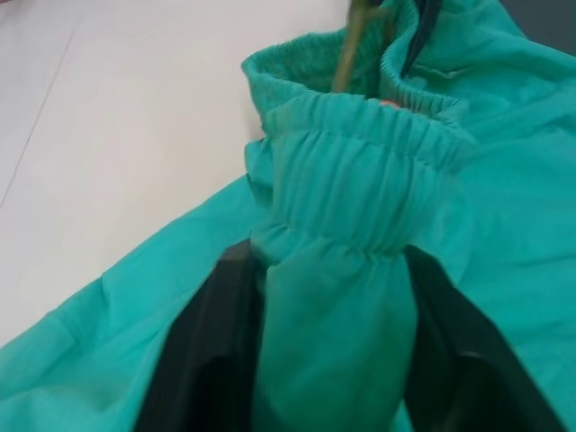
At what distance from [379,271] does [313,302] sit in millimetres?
14

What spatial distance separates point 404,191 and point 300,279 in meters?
0.026

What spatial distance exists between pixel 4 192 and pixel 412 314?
0.332 meters

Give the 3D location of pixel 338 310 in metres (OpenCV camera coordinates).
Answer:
(0.009, 0.017, 0.064)

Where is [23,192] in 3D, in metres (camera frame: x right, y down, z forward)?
(-0.208, -0.021, 0.272)

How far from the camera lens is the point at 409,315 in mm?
67

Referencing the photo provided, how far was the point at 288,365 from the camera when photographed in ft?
0.201

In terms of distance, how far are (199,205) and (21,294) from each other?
11.4cm

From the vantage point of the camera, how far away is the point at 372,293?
0.066m

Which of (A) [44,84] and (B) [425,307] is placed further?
(A) [44,84]

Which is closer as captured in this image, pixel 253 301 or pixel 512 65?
pixel 253 301

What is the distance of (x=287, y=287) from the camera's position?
0.065 meters

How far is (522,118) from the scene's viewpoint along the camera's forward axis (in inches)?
7.47

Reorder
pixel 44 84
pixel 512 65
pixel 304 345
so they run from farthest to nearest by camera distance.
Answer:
pixel 44 84, pixel 512 65, pixel 304 345

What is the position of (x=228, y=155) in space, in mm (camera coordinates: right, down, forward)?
(-40, -41, 231)

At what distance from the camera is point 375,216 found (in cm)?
6.6

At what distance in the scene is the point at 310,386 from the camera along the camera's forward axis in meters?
0.061

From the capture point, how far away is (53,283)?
19.9cm

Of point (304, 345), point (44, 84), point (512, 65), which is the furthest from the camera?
point (44, 84)

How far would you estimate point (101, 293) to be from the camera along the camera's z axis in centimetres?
18.3

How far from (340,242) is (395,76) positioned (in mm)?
114

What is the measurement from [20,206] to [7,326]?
0.118m

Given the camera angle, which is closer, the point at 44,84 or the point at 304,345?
the point at 304,345
